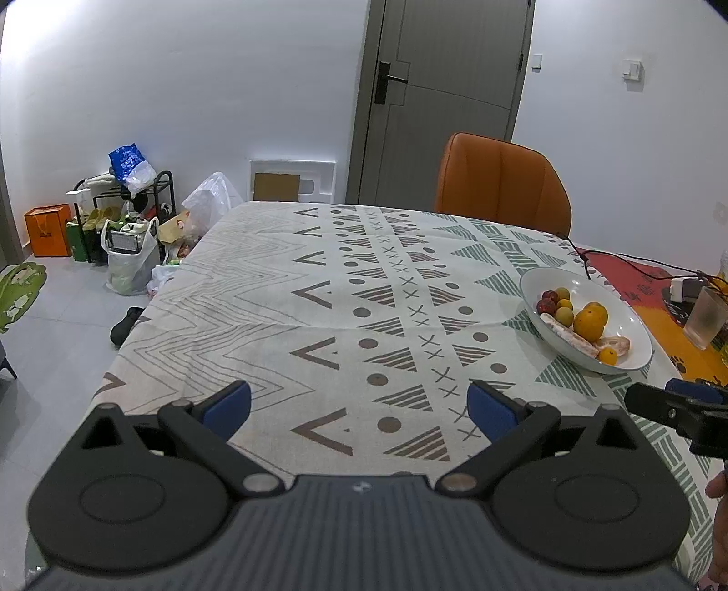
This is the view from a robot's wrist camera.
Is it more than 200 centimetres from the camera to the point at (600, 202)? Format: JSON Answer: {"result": false}
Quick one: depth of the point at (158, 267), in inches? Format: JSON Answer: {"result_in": 56.0}
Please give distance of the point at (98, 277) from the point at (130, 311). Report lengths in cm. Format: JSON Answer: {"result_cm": 55.6}
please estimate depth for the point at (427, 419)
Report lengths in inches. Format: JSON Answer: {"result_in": 10.1}
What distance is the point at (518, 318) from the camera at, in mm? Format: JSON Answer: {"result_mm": 381}
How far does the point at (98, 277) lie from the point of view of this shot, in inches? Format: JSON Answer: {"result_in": 59.5}
